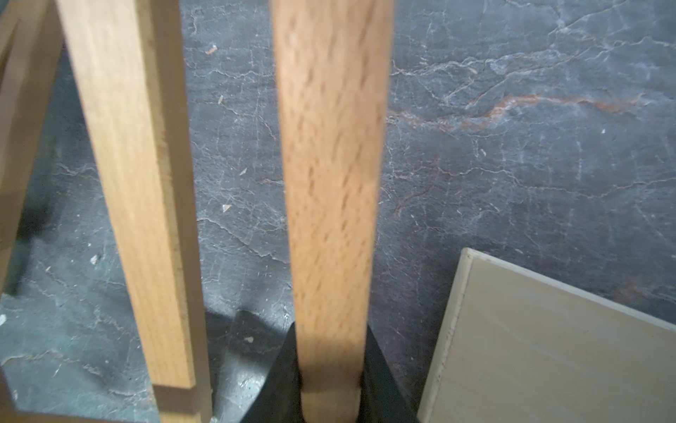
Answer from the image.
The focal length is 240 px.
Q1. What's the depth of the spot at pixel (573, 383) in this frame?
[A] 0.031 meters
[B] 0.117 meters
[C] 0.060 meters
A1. B

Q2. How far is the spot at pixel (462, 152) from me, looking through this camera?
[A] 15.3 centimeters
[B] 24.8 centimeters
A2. A

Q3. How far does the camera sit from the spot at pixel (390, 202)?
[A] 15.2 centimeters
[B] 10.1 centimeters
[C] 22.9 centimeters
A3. A

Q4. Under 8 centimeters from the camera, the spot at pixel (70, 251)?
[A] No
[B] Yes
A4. A

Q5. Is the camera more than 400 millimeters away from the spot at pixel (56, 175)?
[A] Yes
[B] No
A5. B

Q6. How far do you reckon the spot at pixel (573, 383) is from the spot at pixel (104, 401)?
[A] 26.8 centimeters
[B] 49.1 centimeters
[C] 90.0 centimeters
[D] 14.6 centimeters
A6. A

